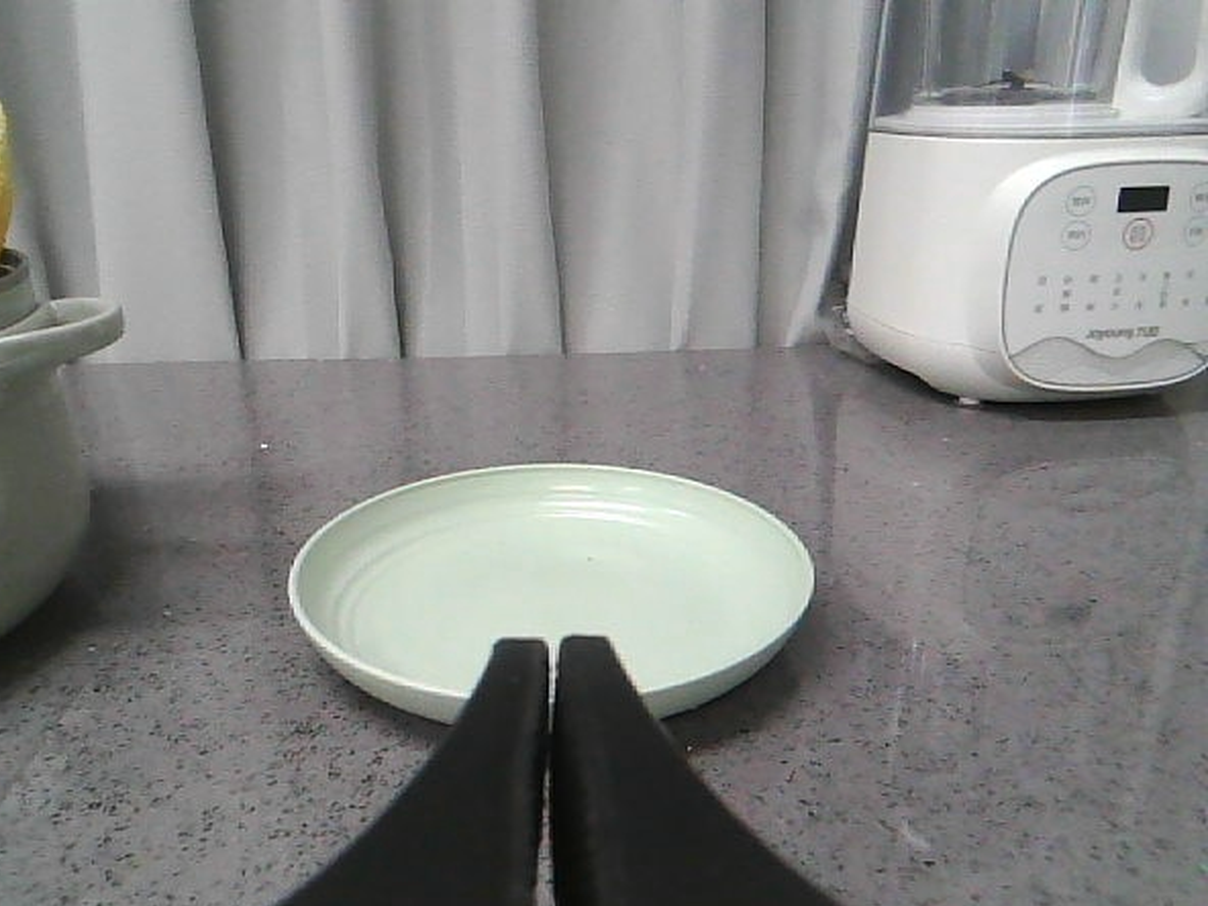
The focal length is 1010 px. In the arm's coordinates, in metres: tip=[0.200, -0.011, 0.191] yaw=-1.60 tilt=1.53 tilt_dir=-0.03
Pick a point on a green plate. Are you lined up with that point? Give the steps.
Green plate: pixel (517, 562)
Where the gripper would land, going straight down: below the picture
Gap right in the picture ~ -0.017 m
Gap up in the picture ~ 0.279 m
Picture right, in the arm's axes = (cos(yaw), sin(yaw)) = (cos(-1.60), sin(-1.60)) = (-0.029, -1.000)
Picture up, in the arm's axes = (-sin(yaw), cos(yaw)) = (1.000, -0.029)
Move = gap right * picture right + gap up * picture up = -0.017 * (-0.029, -1.000) + 0.279 * (1.000, -0.029) = (0.279, 0.009) m
New position = tip + move = (0.200, -0.011) + (0.279, 0.009) = (0.479, -0.002) m
Length of the move = sqrt(0.279**2 + 0.009**2) = 0.279 m
Lined up (within 0.02 m)? 0.279 >= 0.02, so no
